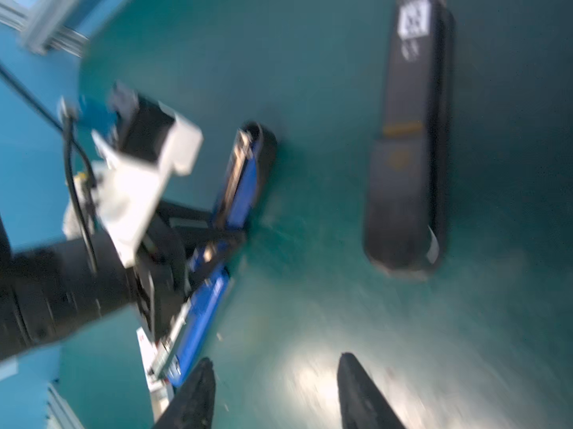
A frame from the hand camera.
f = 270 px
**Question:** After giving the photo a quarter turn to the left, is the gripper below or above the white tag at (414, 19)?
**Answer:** Below.

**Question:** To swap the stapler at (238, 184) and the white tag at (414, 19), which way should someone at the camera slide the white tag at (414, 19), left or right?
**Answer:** Left.

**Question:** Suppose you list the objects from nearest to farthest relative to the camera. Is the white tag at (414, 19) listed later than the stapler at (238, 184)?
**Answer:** No.

